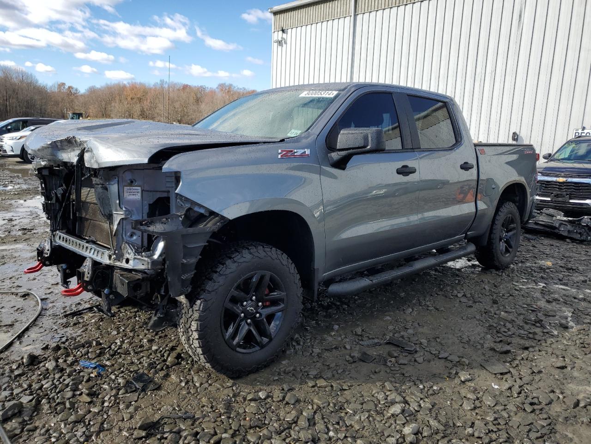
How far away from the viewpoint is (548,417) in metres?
2.59

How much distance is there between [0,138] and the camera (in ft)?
60.8

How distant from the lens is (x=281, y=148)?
2.95 metres

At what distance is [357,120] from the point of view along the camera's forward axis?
355cm

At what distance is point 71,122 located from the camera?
3.39 m

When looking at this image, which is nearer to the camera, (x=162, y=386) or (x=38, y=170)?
(x=162, y=386)

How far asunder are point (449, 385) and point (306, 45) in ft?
54.6

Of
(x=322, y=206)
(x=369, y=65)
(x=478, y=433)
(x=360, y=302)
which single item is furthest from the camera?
(x=369, y=65)

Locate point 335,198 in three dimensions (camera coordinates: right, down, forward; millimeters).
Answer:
(288, -166, 3197)

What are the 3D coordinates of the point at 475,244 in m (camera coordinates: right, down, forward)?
(2.01, 0.25, 5.00)

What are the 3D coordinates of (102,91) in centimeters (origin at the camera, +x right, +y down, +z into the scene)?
(-2909, -1961, 6762)

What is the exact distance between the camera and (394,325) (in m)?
3.76

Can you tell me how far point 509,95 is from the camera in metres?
12.6

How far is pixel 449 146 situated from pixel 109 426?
3637 mm

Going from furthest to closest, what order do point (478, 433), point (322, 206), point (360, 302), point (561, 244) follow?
point (561, 244), point (360, 302), point (322, 206), point (478, 433)

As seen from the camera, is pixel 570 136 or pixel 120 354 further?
pixel 570 136

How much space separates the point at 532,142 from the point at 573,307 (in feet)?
30.9

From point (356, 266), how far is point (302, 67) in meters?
15.6

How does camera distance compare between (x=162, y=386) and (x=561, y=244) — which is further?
(x=561, y=244)

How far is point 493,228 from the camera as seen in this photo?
200 inches

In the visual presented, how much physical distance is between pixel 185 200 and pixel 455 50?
43.5 feet

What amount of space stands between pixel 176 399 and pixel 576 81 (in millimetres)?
12720

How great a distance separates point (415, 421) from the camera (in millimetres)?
2527
